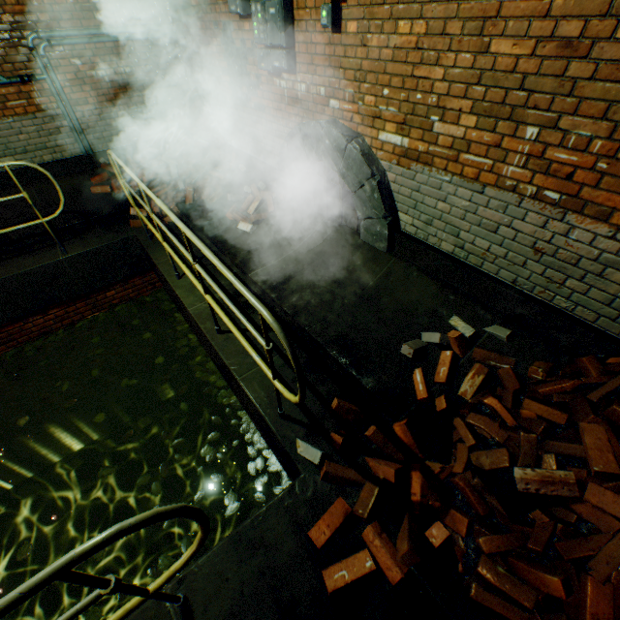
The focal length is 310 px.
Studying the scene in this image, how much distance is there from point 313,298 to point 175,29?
605 cm

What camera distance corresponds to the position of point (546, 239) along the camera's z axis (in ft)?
7.91

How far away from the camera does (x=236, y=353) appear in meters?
3.23

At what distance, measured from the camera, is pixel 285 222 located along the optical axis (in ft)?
15.1

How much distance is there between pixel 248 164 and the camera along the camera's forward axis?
5590 mm

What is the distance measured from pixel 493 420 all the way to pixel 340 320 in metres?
1.63

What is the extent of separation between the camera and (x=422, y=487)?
220cm

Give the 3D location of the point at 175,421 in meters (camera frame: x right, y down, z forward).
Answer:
(-3.28, 2.74, 7.59)

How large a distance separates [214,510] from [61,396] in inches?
148

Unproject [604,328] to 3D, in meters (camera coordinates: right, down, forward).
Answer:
(2.25, 0.14, 2.37)

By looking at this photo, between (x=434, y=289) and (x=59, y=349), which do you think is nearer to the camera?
(x=434, y=289)

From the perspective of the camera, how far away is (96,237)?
503cm

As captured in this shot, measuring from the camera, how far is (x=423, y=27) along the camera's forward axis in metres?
2.44

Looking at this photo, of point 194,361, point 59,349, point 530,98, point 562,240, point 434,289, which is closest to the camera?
point 530,98

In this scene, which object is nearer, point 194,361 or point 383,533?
point 383,533

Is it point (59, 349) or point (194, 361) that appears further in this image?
point (59, 349)

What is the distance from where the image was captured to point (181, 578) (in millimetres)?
1948

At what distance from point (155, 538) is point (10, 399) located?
3.83 meters

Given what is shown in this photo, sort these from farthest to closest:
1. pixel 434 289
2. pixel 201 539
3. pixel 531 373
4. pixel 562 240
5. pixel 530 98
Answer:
1. pixel 434 289
2. pixel 531 373
3. pixel 562 240
4. pixel 530 98
5. pixel 201 539

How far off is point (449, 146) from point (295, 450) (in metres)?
2.88

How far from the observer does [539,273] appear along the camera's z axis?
101 inches

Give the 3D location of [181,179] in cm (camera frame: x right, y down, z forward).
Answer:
(-238, -241, 574)

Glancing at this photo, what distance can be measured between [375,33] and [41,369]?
686cm
